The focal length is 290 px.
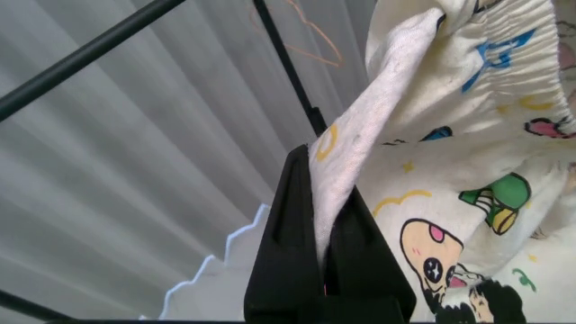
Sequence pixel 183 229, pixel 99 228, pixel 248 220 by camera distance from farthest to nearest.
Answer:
pixel 248 220
pixel 183 229
pixel 99 228

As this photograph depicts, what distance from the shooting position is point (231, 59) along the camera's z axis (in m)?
1.185

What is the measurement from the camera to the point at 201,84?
1151 mm

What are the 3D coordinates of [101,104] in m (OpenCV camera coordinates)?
(-0.632, -0.205, 0.998)

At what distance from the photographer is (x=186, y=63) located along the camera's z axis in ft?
3.584

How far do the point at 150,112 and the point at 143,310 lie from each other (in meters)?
0.940

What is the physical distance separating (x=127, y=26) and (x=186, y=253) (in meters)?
1.195

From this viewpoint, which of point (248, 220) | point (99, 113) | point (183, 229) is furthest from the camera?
point (248, 220)

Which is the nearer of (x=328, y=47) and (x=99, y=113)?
(x=99, y=113)

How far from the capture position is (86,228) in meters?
1.128

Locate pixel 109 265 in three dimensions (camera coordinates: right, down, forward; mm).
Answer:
(-749, 428, 1238)

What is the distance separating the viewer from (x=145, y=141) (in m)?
1.134

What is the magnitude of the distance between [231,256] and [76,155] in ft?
2.715

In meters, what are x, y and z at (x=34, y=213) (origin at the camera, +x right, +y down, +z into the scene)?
(-0.871, 0.171, 1.008)

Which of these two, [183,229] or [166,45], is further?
[183,229]

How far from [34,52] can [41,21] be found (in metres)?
0.092

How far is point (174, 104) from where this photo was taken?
1134mm

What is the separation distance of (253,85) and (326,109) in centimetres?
46.4

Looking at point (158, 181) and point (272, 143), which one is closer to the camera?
point (158, 181)

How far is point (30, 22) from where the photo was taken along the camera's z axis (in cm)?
81.6

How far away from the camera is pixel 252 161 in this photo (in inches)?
55.81

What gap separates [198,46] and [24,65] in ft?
1.713

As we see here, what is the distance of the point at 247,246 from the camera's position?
149.1cm
